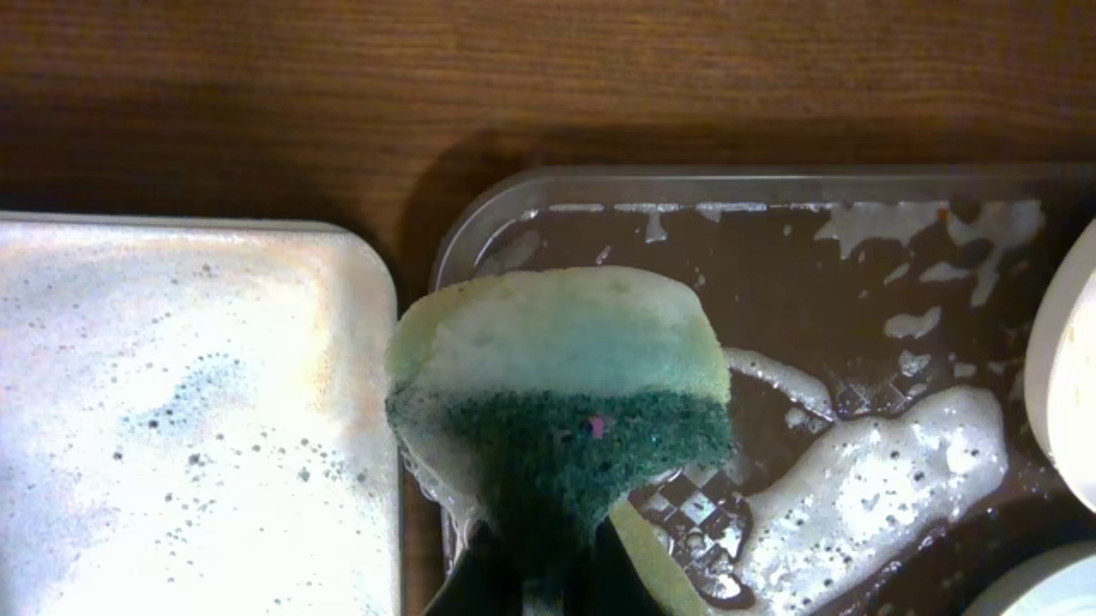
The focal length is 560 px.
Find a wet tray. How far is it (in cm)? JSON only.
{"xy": [869, 272], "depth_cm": 22.2}
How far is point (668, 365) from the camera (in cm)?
7.9
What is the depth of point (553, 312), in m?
0.080
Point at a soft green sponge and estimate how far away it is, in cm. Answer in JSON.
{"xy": [560, 382], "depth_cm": 7.6}
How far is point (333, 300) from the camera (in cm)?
20.5
